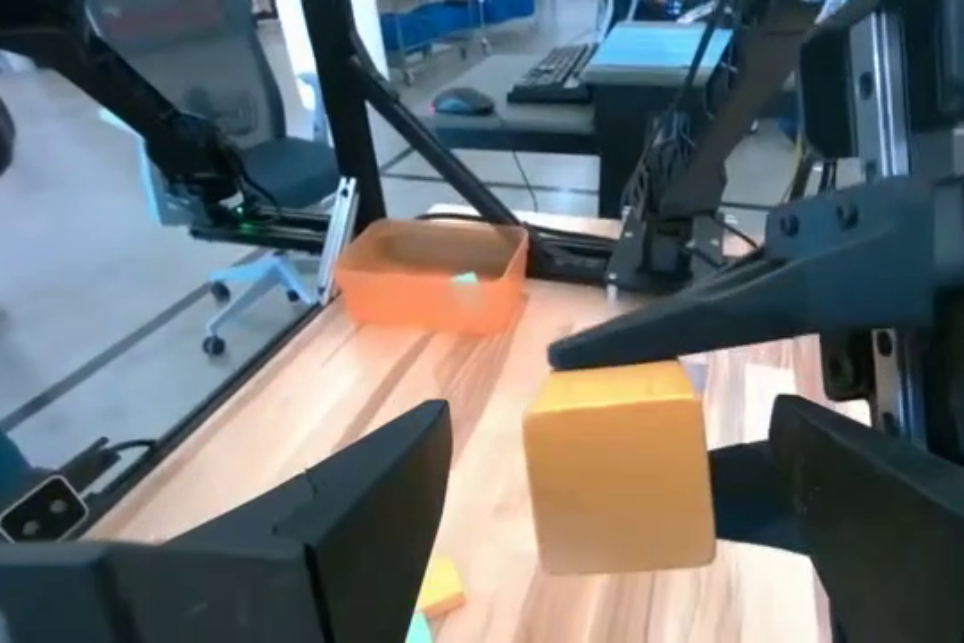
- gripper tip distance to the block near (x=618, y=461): 1.2 cm
